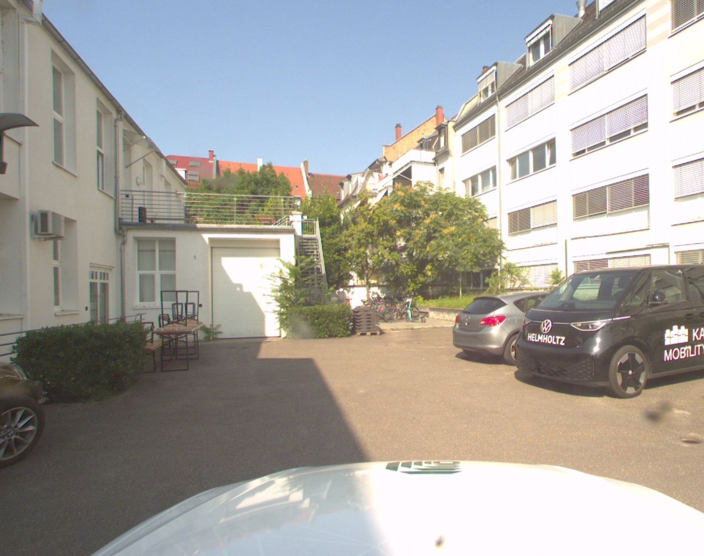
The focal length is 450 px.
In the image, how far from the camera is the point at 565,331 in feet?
20.3

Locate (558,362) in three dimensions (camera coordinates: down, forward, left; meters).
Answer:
(1.22, 6.25, -3.04)

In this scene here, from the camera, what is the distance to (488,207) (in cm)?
2699

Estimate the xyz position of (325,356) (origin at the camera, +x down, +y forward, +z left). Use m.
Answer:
(1.84, 10.92, 0.55)

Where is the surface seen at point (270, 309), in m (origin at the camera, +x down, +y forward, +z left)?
(1.19, 17.92, 2.95)

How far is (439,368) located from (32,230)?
367 inches

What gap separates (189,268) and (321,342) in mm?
5809

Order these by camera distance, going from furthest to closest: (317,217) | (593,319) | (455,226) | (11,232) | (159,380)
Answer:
(317,217)
(455,226)
(11,232)
(159,380)
(593,319)

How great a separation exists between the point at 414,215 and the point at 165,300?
14.3 meters

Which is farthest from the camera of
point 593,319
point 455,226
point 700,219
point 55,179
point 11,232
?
point 455,226

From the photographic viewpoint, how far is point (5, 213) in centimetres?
1060

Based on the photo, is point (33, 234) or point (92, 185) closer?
point (33, 234)

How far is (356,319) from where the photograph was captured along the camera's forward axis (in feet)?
54.3

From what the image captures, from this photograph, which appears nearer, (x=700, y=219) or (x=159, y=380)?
(x=159, y=380)

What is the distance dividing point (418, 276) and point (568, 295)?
20223 millimetres

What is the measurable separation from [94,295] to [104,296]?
1.01 m

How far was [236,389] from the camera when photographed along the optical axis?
732cm

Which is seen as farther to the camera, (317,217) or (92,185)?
(317,217)

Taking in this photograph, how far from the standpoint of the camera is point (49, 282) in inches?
466

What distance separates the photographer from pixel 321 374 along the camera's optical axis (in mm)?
8416

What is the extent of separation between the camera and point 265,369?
916 centimetres

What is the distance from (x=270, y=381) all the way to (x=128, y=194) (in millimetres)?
13578

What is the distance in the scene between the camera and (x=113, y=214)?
53.5ft
